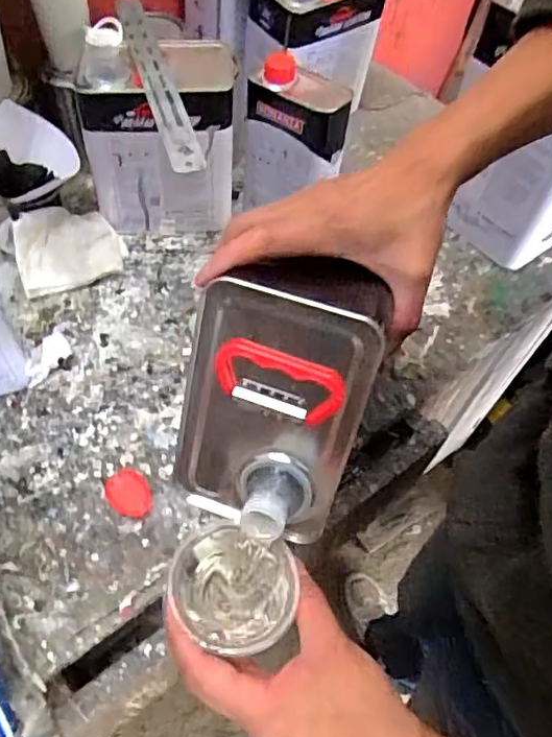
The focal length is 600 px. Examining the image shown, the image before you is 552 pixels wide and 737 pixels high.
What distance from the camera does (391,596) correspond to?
1283 millimetres

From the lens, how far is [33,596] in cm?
49.6

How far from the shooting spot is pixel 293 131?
2.107 ft

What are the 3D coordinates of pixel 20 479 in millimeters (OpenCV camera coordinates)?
(-241, 104, 543)

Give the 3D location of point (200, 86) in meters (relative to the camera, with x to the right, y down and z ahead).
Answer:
(-0.079, -0.291, 0.612)

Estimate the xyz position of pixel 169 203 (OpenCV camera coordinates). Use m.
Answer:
(-0.129, -0.197, 0.705)

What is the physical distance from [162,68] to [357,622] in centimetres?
105.7

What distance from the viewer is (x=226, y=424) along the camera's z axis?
40.5 centimetres

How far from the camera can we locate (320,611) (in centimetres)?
34.3

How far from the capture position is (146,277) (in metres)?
0.70

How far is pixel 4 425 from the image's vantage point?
579mm

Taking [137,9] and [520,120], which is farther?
[137,9]

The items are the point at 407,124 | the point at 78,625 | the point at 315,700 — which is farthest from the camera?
the point at 407,124

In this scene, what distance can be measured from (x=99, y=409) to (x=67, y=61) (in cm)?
42.8

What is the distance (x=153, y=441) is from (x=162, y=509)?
0.228 feet

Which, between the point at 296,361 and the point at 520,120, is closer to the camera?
the point at 296,361

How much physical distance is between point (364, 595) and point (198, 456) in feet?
3.16

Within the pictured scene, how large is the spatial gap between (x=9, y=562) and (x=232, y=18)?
743 mm

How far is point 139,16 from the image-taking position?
67.7 cm

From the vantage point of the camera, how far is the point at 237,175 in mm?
852

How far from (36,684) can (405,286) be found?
0.41 m

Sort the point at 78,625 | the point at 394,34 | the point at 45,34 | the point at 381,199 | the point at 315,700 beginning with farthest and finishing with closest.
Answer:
1. the point at 394,34
2. the point at 45,34
3. the point at 78,625
4. the point at 381,199
5. the point at 315,700

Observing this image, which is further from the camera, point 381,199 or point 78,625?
point 78,625
